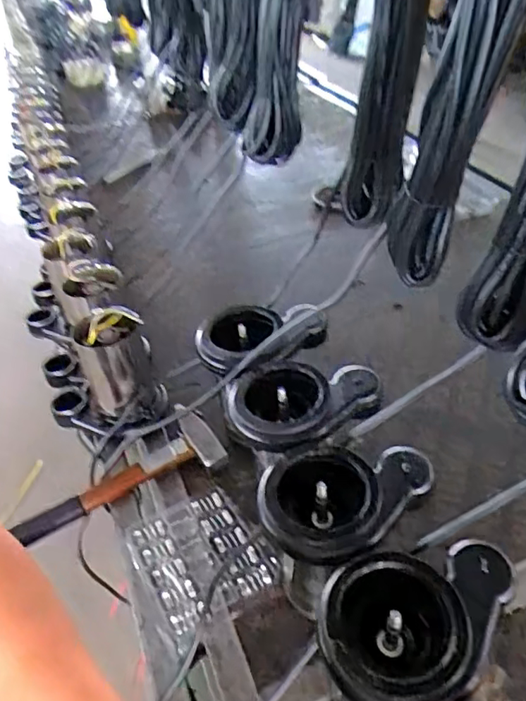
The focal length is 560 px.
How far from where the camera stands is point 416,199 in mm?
506

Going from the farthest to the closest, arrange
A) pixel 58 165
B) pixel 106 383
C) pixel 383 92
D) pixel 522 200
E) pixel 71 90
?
pixel 71 90, pixel 58 165, pixel 106 383, pixel 383 92, pixel 522 200

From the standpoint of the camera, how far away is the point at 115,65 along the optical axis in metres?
2.125

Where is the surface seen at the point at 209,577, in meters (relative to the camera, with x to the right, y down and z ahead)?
(-0.061, 0.261, 0.639)

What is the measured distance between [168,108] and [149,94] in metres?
0.095

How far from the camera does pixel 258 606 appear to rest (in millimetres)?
623

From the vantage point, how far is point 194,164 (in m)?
1.559

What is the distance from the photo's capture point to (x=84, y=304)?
0.813 metres

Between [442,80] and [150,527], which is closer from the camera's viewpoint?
[442,80]

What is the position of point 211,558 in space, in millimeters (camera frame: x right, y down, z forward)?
(-60, 246, 657)

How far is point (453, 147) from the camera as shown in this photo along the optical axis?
0.455 metres

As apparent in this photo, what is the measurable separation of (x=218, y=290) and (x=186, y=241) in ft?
0.426

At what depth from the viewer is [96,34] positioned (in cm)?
235.3

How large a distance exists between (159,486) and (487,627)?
17.84 inches

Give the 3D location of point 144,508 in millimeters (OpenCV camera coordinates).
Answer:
(-155, 206, 729)

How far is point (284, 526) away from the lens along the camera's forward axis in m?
0.505

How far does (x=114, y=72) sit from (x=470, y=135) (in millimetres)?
1999

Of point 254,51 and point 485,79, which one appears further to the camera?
point 254,51

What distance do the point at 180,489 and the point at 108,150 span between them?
4.013 feet

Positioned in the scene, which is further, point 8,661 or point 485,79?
point 485,79

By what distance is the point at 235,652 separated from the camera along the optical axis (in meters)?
0.590

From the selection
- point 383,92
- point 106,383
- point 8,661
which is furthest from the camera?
point 106,383

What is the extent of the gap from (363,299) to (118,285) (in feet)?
1.552
